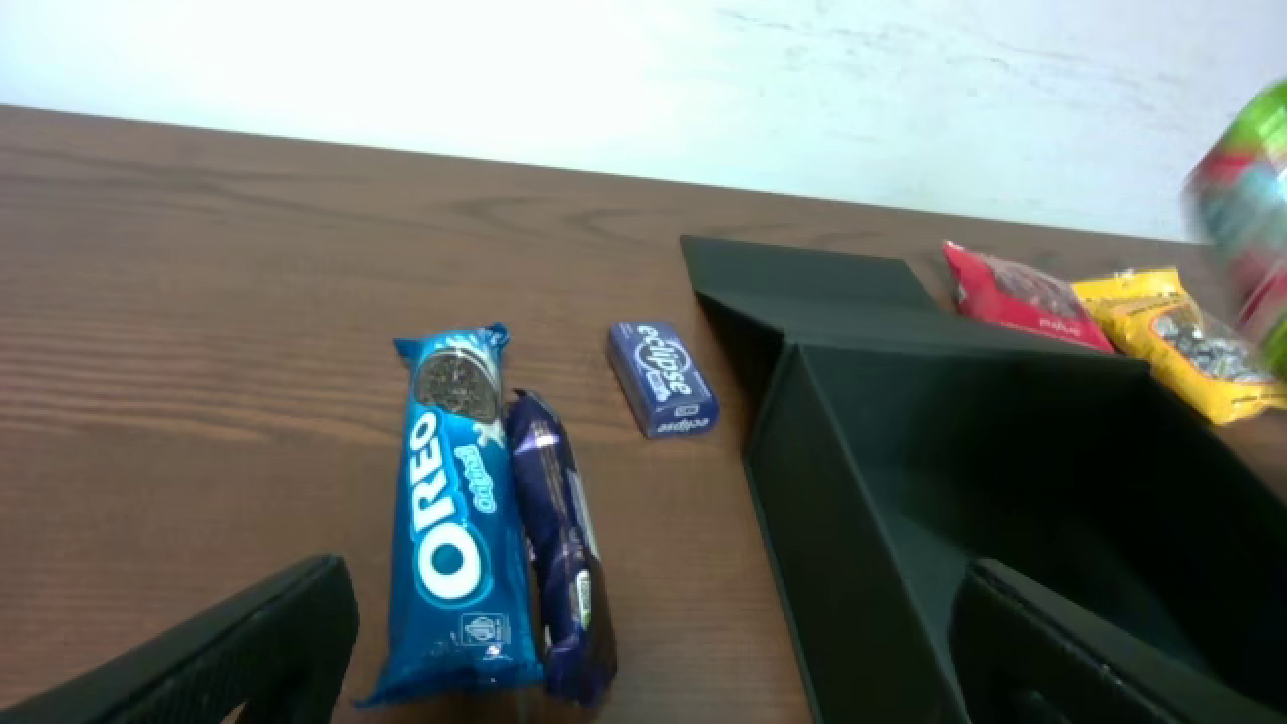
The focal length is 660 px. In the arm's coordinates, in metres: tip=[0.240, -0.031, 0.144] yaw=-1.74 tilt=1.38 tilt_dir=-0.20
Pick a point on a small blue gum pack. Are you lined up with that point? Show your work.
Small blue gum pack: pixel (664, 383)
Spot straight below the gripper: below the image
Error right in the image ≈ 0.031 m
Error up in the image ≈ 0.213 m
Image right, in the arm's axes = (cos(yaw), sin(yaw)) = (cos(-1.74), sin(-1.74)) = (-0.168, -0.986)
Image up, in the arm's axes = (-sin(yaw), cos(yaw)) = (0.986, -0.168)
Move = error right · image right + error up · image up = 0.031 · (-0.168, -0.986) + 0.213 · (0.986, -0.168) = (0.205, -0.066) m
New position = tip + move = (0.240, -0.031) + (0.205, -0.066) = (0.445, -0.097) m
Length of the move = √(0.205² + (-0.066)²) = 0.215 m
Lined up (within 0.02 m)? 0.215 ≥ 0.02, so no
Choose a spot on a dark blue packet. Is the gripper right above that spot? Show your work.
Dark blue packet: pixel (578, 656)
Spot straight below the gripper: below the image
Error right in the image ≈ 0.000 m
Error up in the image ≈ 0.059 m
Image right, in the arm's axes = (cos(yaw), sin(yaw)) = (cos(-1.74), sin(-1.74)) = (-0.168, -0.986)
Image up, in the arm's axes = (-sin(yaw), cos(yaw)) = (0.986, -0.168)
Move = error right · image right + error up · image up = 0.000 · (-0.168, -0.986) + 0.059 · (0.986, -0.168) = (0.058, -0.010) m
New position = tip + move = (0.240, -0.031) + (0.058, -0.010) = (0.298, -0.041) m
Length of the move = √(0.058² + (-0.010)²) = 0.059 m
Lined up (within 0.02 m)? 0.059 ≥ 0.02, so no
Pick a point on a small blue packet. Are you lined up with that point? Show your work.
Small blue packet: pixel (463, 644)
Spot straight below the gripper: below the image
Error right in the image ≈ -0.038 m
Error up in the image ≈ 0.056 m
Image right, in the arm's axes = (cos(yaw), sin(yaw)) = (cos(-1.74), sin(-1.74)) = (-0.168, -0.986)
Image up, in the arm's axes = (-sin(yaw), cos(yaw)) = (0.986, -0.168)
Move = error right · image right + error up · image up = -0.038 · (-0.168, -0.986) + 0.056 · (0.986, -0.168) = (0.062, 0.028) m
New position = tip + move = (0.240, -0.031) + (0.062, 0.028) = (0.302, -0.003) m
Length of the move = √(0.062² + 0.028²) = 0.068 m
Lined up (within 0.02 m)? 0.068 ≥ 0.02, so no
